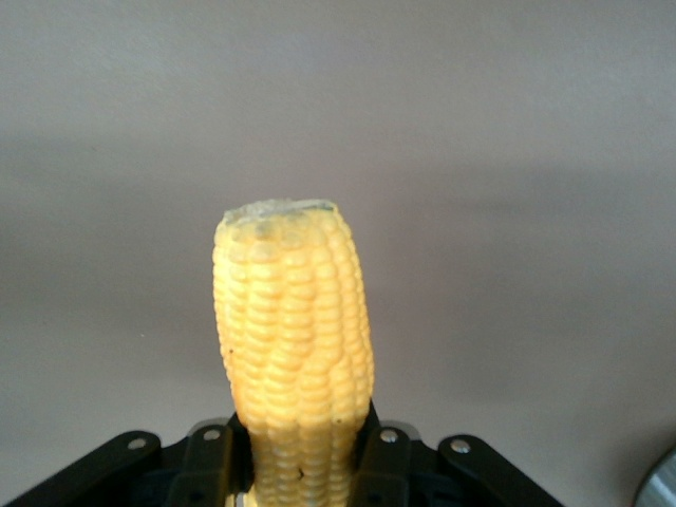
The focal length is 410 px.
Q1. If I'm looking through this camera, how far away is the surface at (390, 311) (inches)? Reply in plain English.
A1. From the lens, the surface at (390, 311) is about 12.2 in away.

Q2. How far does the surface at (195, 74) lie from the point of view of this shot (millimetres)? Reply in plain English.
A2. The depth of the surface at (195, 74) is 259 mm.

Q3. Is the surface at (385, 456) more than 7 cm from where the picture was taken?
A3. Yes.

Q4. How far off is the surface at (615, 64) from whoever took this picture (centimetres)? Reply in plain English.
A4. The surface at (615, 64) sits 25.1 cm from the camera.

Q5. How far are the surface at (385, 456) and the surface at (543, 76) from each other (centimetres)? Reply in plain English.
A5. As the crow flies, the surface at (385, 456) to the surface at (543, 76) is 25.0 cm.

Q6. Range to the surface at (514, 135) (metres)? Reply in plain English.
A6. The depth of the surface at (514, 135) is 0.266 m.

